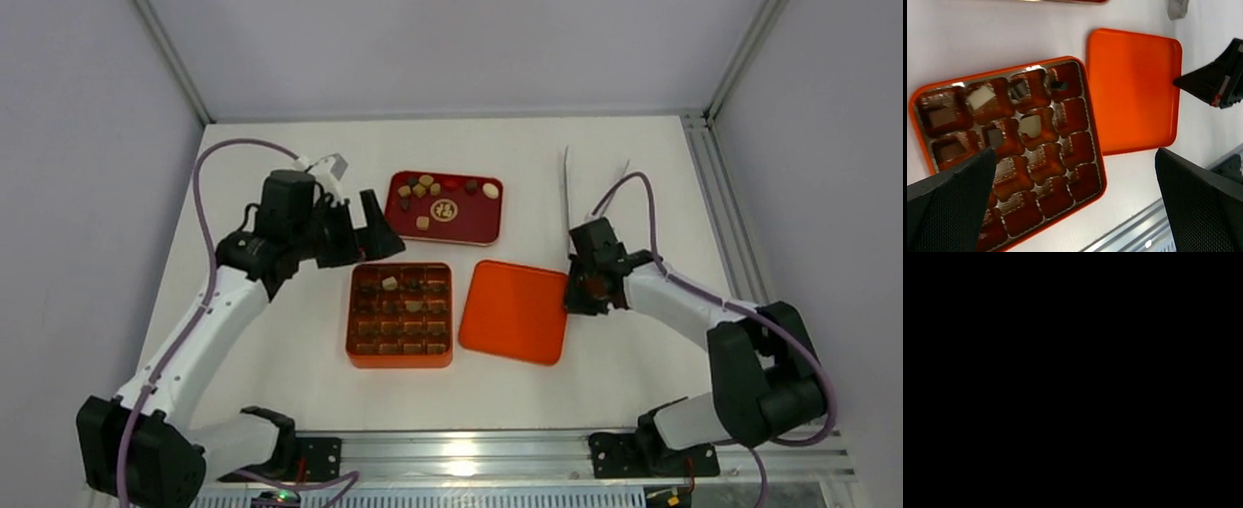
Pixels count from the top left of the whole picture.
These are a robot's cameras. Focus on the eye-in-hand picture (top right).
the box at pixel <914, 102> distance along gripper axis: 7 centimeters
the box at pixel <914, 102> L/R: Left
